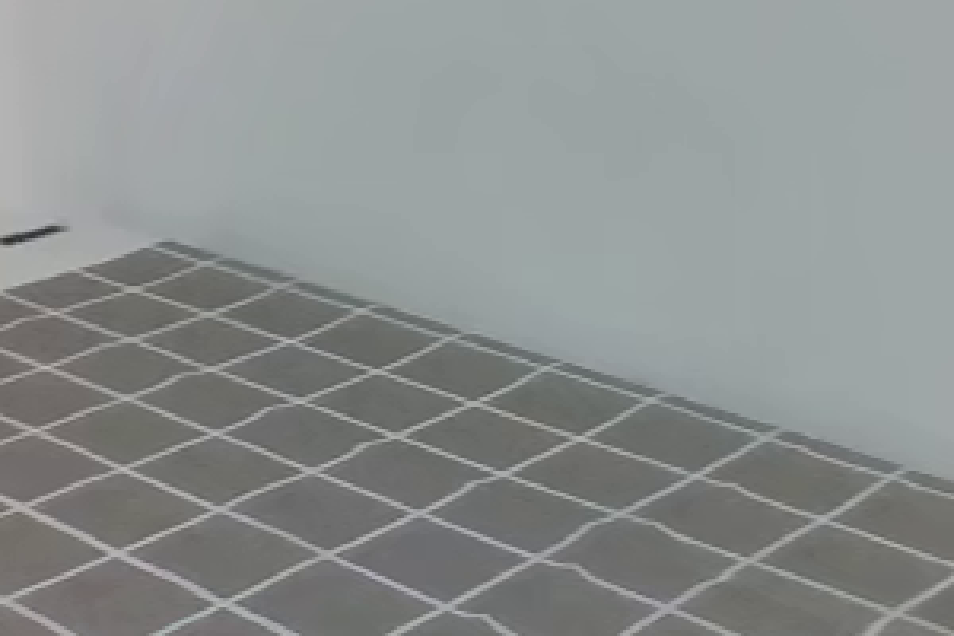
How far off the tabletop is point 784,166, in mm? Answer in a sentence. Measured up from the tabletop, point 784,166 is at 88 millimetres.
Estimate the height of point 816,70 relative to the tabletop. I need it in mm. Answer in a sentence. Measured up from the tabletop, point 816,70 is at 120 millimetres.
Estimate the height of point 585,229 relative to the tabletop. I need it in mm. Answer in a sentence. Relative to the tabletop, the height of point 585,229 is 51 millimetres.
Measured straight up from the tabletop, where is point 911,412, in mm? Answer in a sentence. Point 911,412 is 16 millimetres above the tabletop.
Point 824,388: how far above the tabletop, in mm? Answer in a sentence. Measured up from the tabletop, point 824,388 is at 16 millimetres.
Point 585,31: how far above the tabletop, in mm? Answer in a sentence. Relative to the tabletop, the height of point 585,31 is 122 millimetres.
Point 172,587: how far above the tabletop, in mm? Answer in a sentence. Relative to the tabletop, the height of point 172,587 is 0 millimetres.
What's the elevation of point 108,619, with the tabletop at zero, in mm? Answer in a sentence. Relative to the tabletop, the height of point 108,619 is 0 millimetres.
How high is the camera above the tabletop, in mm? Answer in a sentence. The camera is 241 millimetres above the tabletop.
